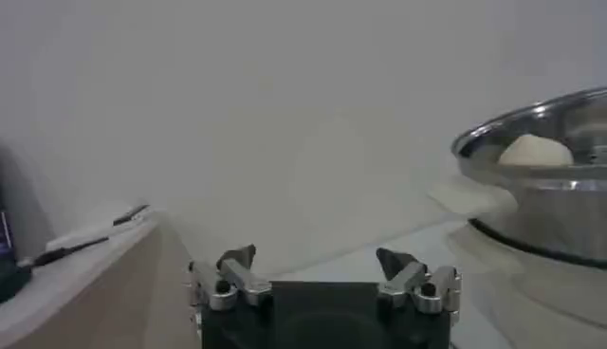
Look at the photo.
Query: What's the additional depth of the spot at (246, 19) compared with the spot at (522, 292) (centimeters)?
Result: 27.1 cm.
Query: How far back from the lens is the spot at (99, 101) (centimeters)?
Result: It's about 57.2 cm away.
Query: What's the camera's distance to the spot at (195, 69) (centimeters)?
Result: 56.7 cm or so.
